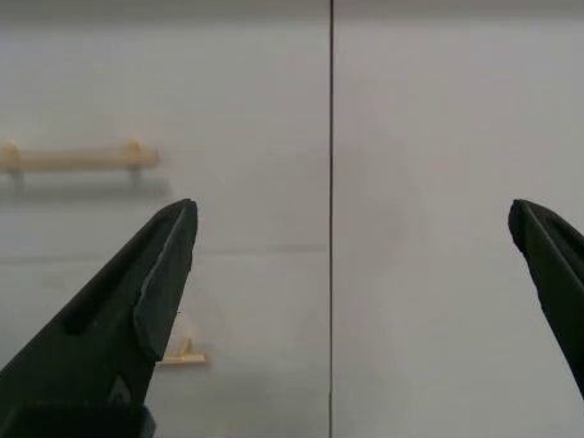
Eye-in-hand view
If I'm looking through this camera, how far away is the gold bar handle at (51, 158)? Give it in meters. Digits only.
0.320

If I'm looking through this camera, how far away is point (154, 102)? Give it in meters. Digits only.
0.302

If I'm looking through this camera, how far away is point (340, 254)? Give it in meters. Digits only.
0.399

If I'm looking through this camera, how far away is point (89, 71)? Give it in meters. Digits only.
0.288

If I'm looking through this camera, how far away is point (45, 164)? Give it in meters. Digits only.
0.323

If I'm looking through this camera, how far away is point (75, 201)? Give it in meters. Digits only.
0.350

